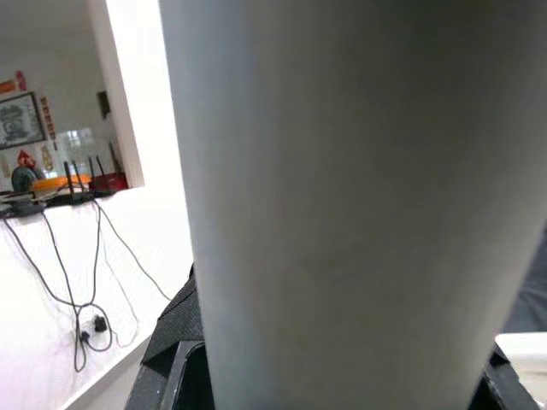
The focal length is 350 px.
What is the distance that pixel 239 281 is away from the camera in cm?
5.4

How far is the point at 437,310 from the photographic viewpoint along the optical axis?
0.169ft

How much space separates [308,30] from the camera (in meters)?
0.044

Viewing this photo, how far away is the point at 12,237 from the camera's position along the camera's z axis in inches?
44.30

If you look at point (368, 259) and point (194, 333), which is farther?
point (194, 333)

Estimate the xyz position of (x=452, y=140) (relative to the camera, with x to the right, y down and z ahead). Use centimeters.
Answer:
(2.4, -0.8, 4.7)

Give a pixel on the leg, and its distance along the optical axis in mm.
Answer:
[342, 196], 49 mm

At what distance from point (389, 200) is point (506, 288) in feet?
0.080

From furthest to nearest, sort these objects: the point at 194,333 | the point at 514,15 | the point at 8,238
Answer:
the point at 8,238 → the point at 194,333 → the point at 514,15

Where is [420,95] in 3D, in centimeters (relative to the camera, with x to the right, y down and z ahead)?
(2.0, -1.4, 4.6)

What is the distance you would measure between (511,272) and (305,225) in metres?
0.032

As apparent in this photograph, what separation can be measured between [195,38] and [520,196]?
0.051m

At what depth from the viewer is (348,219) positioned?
5.0 cm

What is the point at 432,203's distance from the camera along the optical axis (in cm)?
4.9

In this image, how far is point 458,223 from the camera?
0.160 ft

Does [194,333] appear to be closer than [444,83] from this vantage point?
No

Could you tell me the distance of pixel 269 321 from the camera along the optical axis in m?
0.054
